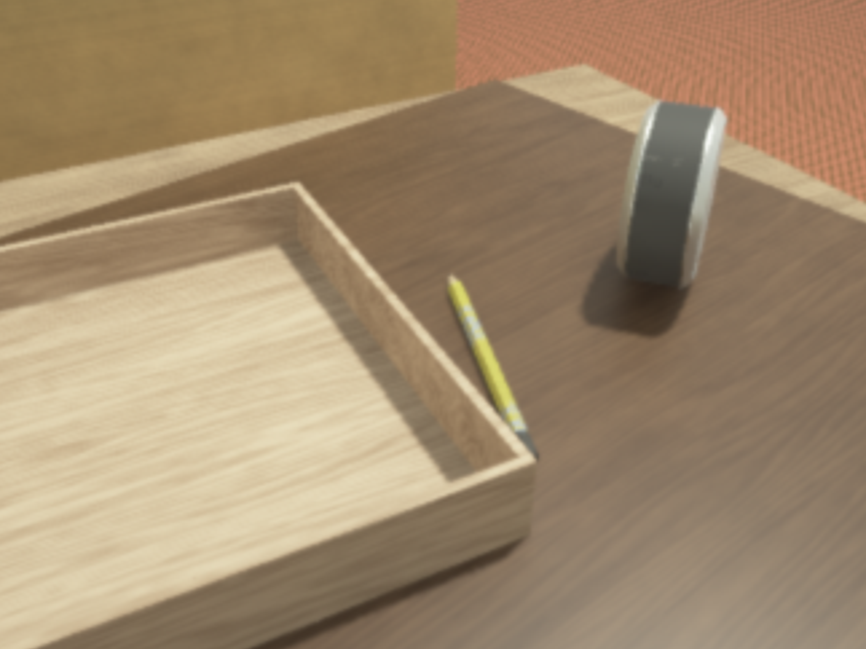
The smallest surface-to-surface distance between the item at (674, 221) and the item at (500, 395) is 2.8 inches.
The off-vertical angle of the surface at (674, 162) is 46°.
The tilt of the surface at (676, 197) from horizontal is 65°.
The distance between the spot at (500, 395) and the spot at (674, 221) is 4.3 inches.
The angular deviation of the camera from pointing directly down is 55°.
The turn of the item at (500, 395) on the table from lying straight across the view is 78°.
